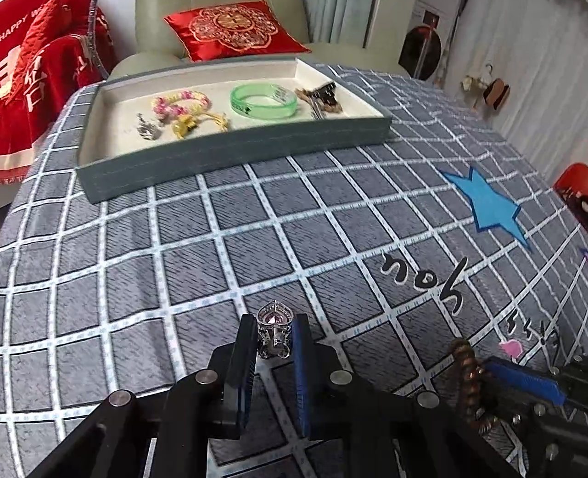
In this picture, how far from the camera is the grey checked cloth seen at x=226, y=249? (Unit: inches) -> Close to 6.7 in.
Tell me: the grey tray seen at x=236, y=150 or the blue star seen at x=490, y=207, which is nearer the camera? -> The nearer one is the grey tray.
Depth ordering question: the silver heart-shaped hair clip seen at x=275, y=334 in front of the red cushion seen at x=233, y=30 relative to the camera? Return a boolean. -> True
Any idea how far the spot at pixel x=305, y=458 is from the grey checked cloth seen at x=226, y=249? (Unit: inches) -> 4.9 in
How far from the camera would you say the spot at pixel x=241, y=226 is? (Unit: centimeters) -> I'd estimate 18.3 cm.
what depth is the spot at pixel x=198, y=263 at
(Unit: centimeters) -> The depth is 16.0 cm.
